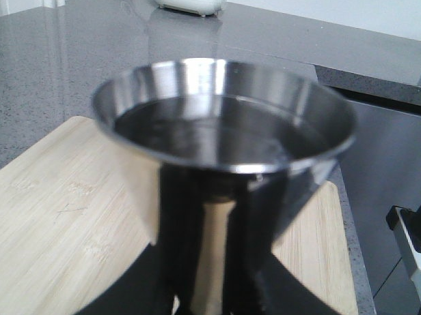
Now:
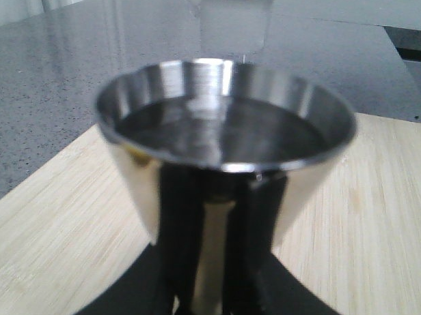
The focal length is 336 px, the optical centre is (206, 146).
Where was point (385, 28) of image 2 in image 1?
[315, 66]
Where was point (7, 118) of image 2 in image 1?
out of view
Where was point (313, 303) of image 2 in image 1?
on the gripper
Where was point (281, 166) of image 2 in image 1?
moved
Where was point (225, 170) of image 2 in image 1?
moved
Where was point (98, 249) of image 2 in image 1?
out of view
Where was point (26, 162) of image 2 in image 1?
out of view
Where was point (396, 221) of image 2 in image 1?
hidden
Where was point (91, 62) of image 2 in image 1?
[18, 84]
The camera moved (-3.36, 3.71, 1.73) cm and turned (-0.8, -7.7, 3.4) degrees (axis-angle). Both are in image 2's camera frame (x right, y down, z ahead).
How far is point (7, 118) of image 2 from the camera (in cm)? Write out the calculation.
Match in image 1: out of view, so can't triangulate
Depth by eye ~ 31.4 cm
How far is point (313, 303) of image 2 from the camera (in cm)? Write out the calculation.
Match in image 1: it moves with the camera, so can't triangulate
Depth by eye ~ 6.9 cm
